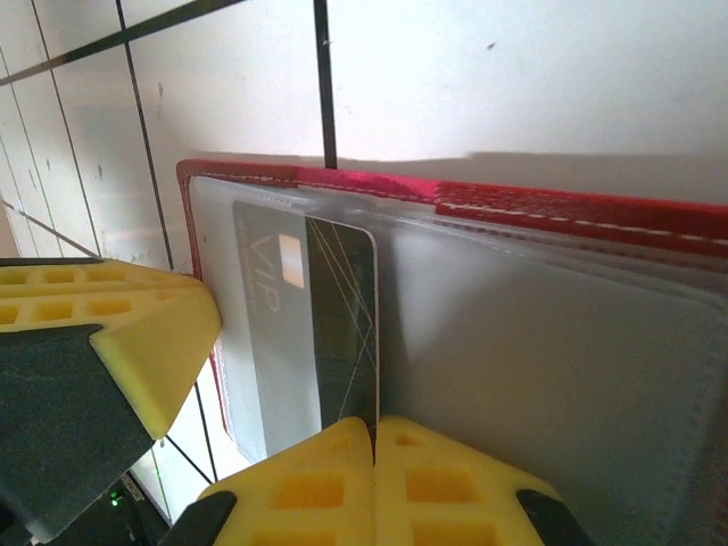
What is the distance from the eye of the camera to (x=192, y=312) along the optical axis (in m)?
0.127

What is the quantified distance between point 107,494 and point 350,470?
1.271ft

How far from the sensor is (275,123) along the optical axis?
106mm

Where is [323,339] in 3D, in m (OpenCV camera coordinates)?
(-0.009, 0.013, 0.098)

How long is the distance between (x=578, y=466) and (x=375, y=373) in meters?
0.037

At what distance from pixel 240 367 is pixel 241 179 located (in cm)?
5.8

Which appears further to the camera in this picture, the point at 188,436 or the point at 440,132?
the point at 188,436

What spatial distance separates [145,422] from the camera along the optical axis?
0.372ft

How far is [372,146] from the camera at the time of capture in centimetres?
8.7

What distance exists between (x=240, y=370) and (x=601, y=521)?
0.342ft

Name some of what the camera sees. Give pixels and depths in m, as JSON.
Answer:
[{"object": "dark card", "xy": [342, 320], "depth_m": 0.091}]

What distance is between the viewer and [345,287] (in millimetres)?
88

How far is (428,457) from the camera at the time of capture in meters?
0.072

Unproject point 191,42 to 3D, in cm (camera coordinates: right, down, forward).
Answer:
(-4.7, -6.4, 12.2)

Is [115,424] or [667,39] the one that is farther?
[115,424]

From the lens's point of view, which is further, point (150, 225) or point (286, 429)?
point (150, 225)

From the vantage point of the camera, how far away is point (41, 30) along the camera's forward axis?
20.9 cm

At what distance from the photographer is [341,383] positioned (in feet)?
0.317
